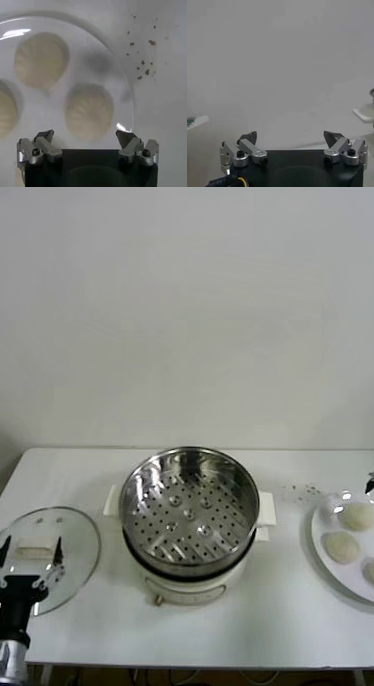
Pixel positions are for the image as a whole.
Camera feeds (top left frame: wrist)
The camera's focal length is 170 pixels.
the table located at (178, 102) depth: 36 centimeters
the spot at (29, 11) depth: 27 centimeters
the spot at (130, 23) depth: 32 centimeters
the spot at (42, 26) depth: 26 centimeters
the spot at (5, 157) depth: 27 centimeters
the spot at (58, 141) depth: 29 centimeters
